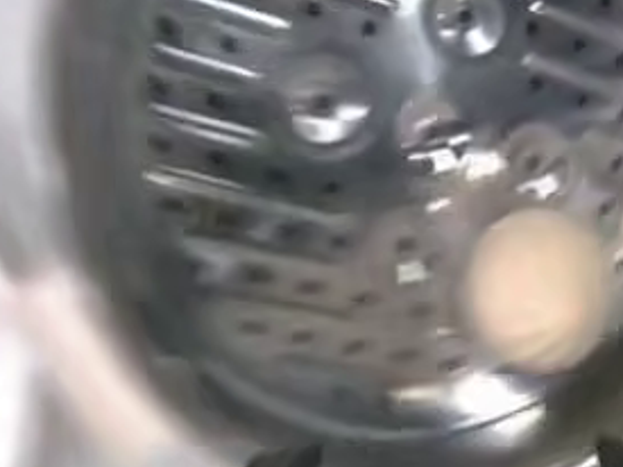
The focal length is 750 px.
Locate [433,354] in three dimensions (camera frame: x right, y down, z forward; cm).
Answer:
(4.8, 4.7, 28.6)

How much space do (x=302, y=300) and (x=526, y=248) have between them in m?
0.088

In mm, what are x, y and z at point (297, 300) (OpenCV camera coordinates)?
(-4, 25, 278)

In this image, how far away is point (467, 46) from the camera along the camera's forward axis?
0.872 ft

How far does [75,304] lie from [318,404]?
90 mm

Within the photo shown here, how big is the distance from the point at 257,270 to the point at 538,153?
0.114 meters

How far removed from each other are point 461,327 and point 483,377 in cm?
2.2

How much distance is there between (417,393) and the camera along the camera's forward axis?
28.4 centimetres

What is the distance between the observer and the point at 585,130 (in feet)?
0.911

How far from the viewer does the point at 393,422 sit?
0.278 meters

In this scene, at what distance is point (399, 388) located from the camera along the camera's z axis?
0.284m

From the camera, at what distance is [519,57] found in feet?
0.882

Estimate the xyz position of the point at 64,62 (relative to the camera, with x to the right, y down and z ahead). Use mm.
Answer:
(-71, -49, 239)

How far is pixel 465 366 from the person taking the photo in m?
0.287

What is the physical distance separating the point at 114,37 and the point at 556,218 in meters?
0.166

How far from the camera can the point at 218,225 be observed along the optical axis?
0.270m

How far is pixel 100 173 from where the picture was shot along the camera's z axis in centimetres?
25.0

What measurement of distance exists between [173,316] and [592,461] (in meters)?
0.165
